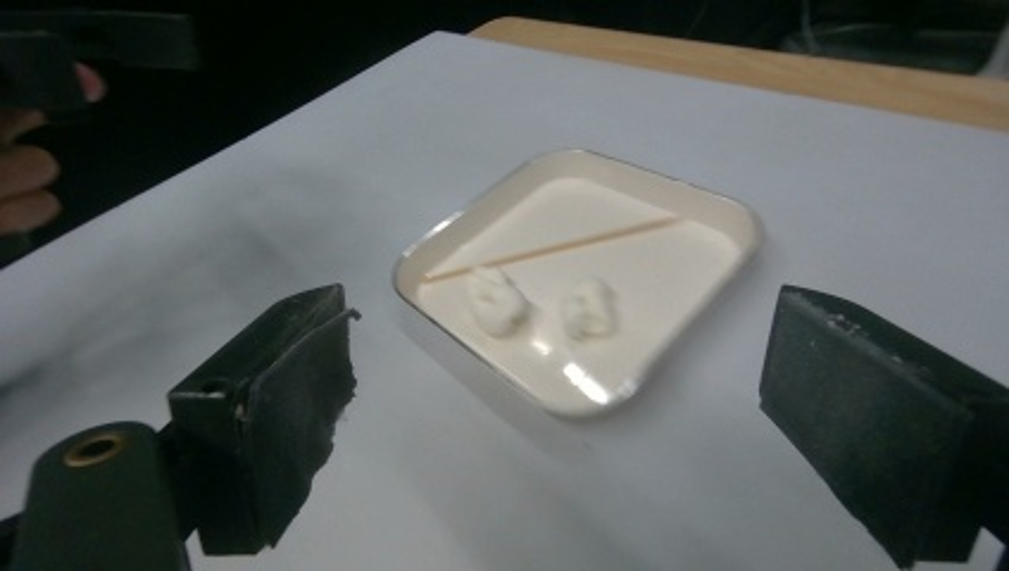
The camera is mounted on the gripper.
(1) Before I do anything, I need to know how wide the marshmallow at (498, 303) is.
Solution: It's about 0.024m across.
